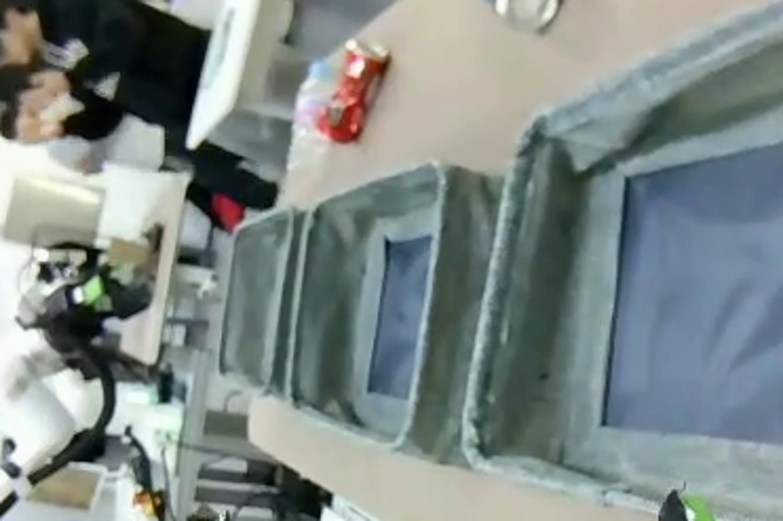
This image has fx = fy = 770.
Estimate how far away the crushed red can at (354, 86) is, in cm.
95.1
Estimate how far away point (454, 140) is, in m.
0.72
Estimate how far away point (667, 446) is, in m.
0.41
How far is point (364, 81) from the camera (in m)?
0.90
